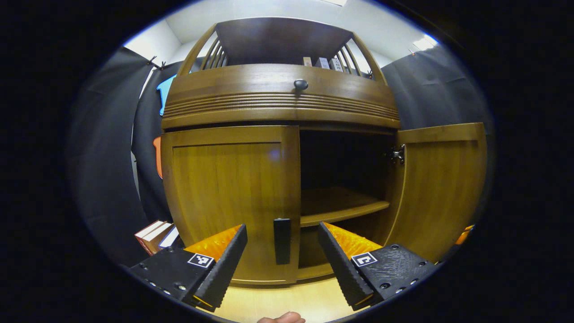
Measured from the camera, the spot at pixel (291, 215) is 10.5 inches away.
Relative to the camera, the spot at pixel (371, 166) is deeper than the spot at pixel (230, 197) by 6.2 inches.
Measured from the camera, the spot at pixel (255, 250) is 10.4 inches away.
The distance from the camera to the spot at pixel (257, 237) is 10.2 inches.
The vector from the spot at pixel (255, 250) to the spot at pixel (230, 197) has a length of 6.2 inches.
